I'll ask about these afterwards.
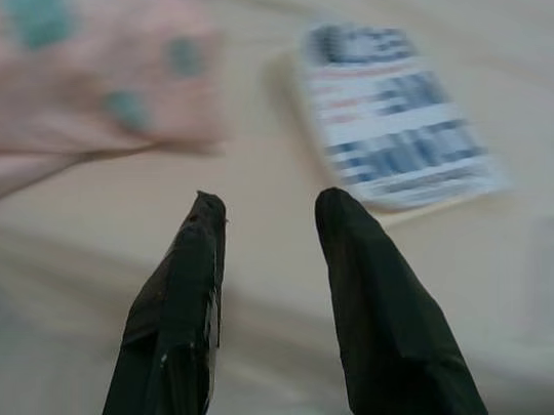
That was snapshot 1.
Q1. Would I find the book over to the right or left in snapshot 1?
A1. right

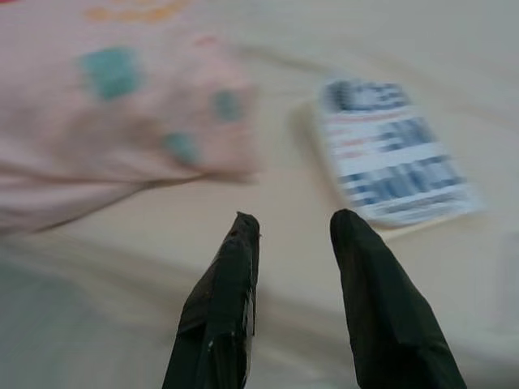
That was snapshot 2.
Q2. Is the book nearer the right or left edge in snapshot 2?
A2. right

